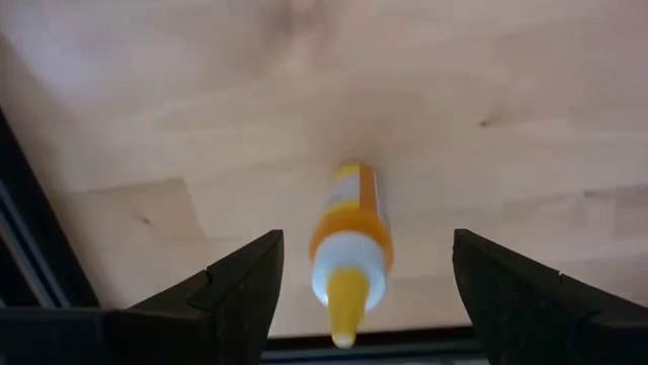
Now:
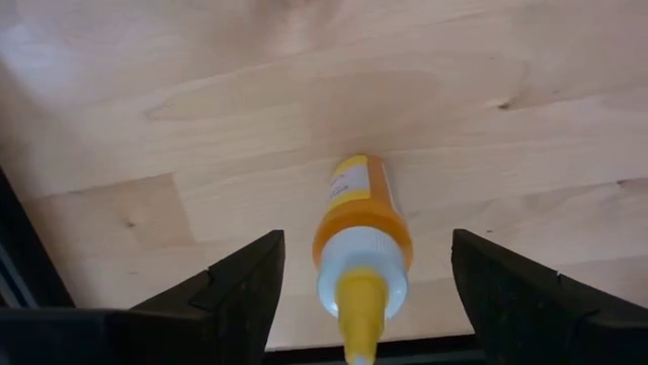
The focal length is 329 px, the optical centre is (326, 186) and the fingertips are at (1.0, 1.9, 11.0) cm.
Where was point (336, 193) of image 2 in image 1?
[331, 199]
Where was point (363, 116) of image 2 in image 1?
[358, 128]
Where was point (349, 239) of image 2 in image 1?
[339, 242]
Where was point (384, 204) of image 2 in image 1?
[370, 212]
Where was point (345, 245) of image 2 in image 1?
[335, 247]
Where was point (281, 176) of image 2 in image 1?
[283, 181]
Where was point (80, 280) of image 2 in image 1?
[99, 270]
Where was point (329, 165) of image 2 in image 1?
[327, 171]
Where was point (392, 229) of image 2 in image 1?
[376, 235]
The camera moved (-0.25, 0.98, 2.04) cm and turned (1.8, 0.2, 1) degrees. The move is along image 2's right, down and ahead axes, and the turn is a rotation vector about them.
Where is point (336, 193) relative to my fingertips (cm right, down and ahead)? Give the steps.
Same point in image 1: (331, 199)
Lens distortion: small, but the shift is too small to rely on once the turn is undone
Estimated depth ≈ 13.9 cm
Right of the camera = (x − centre x) × depth ÷ focal length = (336 − 326) × 13.9 ÷ 329 = 0.4 cm
Down from the camera = (y − centre y) × depth ÷ focal length = (193 − 186) × 13.9 ÷ 329 = 0.3 cm
Offset = (right, down, depth) − fingertips = (0.4, 0.3, 13.9) − (1.0, 1.9, 11.0) = (-0.6, -1.6, 2.9) cm
Between the fingers? no
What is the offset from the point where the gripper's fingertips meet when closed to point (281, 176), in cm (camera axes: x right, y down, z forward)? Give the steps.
Same point in image 1: (283, 181)
Lens distortion: small
Without the rotation = (283, 181) rotated by (-1.8, -0.2, -1) degrees = (282, 192)
Disparity in y = 192 − 176 = 16 px
Pixels from centre = 192 − 186 = 6 px
Depth = (focal length × move down − pixels from centre × move ahead) ÷ disparity = (329 × 0.98 − 6 × 2.04) ÷ 16 = (322.42 − 12.24) ÷ 16 = 310.18 ÷ 16 = 19.4 cm
Right of the camera = (x − centre x) × depth ÷ focal length = (281 − 326) × 19.4 ÷ 329 = -2.7 cm
Down from the camera = (y − centre y) × depth ÷ focal length = (176 − 186) × 19.4 ÷ 329 = -0.6 cm
Offset = (right, down, depth) − fingertips = (-2.7, -0.6, 19.4) − (1.0, 1.9, 11.0) = (-3.7, -2.5, 8.4) cm
Between the fingers? no
